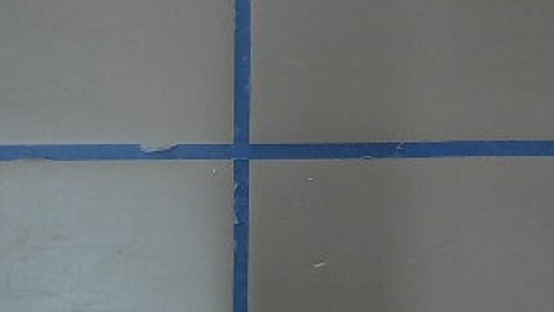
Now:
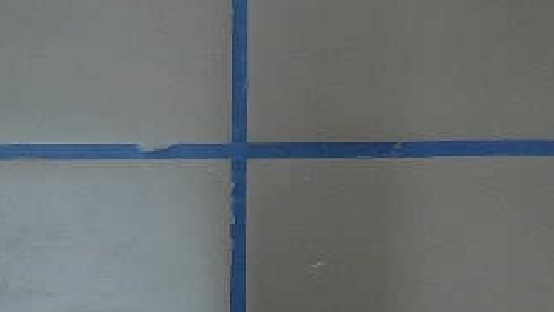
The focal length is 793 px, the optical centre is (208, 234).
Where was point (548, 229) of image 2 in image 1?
[549, 230]
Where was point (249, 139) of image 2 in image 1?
[252, 140]
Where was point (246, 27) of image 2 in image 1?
[248, 29]
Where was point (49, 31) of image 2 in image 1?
[53, 32]
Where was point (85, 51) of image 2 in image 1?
[88, 52]
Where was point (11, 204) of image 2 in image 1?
[14, 204]
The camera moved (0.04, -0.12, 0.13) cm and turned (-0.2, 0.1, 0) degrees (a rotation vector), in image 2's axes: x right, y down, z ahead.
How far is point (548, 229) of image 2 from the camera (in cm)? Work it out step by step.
Match in image 1: (549, 230)
Lens distortion: small
With the camera's turn undone = (549, 230) rotated by (0.2, -0.1, 0) degrees = (547, 227)
Shift in y = 227 - 229 = -2 px, too small to triangulate
Estimated depth: about 50.6 cm
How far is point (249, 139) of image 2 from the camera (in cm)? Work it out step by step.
Match in image 1: (252, 140)
Lens distortion: small
With the camera's turn undone = (252, 140) rotated by (0.2, -0.1, 0) degrees = (251, 137)
Shift in x = 251 - 249 = 2 px, too small to triangulate
Estimated depth: about 49.6 cm
